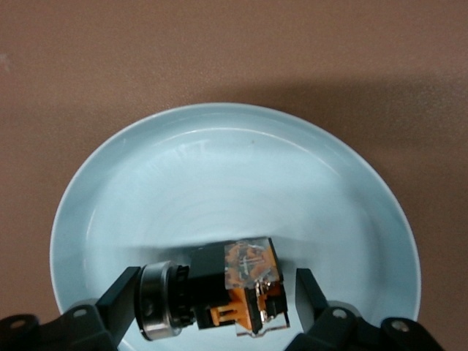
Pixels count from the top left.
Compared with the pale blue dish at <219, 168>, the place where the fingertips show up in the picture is lower.
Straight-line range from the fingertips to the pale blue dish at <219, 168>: 3 inches.
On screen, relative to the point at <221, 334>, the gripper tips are higher.
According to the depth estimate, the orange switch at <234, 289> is 5 inches from the camera.
